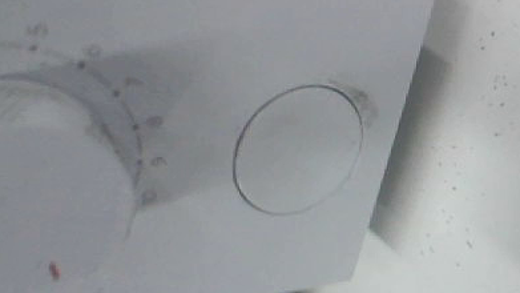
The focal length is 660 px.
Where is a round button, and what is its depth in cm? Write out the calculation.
Pixel: (301, 143)
Endpoints: (248, 200), (347, 100)
Span in pixels = sqrt((347 - 248)^2 + (200 - 100)^2) = 141 px
True span ≈ 3.4 cm
Depth = focal length * true span / span in pixels = 660 * 3.4 / 141 = 15.9 cm
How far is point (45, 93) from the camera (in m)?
0.117
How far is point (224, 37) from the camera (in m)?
0.135
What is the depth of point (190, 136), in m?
0.143
